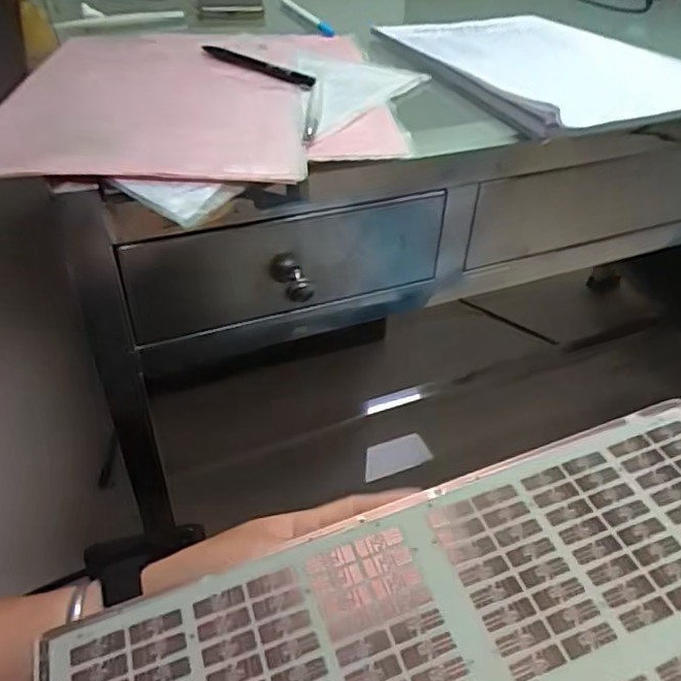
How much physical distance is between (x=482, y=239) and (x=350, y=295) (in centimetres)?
12.6

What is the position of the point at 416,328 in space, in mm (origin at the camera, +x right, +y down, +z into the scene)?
(178, -28, 1481)

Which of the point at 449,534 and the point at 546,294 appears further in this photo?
the point at 546,294

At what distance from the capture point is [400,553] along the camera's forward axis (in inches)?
13.11

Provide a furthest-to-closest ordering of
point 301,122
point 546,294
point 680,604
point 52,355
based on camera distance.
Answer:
point 546,294 > point 52,355 > point 301,122 > point 680,604

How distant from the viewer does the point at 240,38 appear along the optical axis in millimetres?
624

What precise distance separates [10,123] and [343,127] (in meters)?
0.229

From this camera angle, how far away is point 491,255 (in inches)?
22.06

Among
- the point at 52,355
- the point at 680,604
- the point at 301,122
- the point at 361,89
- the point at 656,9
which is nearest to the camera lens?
the point at 680,604

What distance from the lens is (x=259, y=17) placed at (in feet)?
2.262

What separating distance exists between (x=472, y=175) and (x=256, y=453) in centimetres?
65.5

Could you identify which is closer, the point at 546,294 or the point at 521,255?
the point at 521,255

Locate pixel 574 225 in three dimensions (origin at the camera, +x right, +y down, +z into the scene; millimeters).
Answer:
(217, -107, 581)

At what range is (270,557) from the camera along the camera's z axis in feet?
1.108

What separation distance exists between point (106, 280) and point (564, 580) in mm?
332

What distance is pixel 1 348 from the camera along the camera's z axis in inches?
41.95

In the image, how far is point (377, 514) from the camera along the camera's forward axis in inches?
14.02

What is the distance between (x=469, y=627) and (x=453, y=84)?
438 millimetres

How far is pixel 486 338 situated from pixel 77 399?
87.4 centimetres

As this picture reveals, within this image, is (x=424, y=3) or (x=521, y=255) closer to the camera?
(x=521, y=255)

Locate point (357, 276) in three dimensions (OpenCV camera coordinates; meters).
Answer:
(0.014, -0.052, 0.513)

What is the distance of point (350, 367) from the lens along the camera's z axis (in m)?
1.503

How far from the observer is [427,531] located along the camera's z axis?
34.2 cm
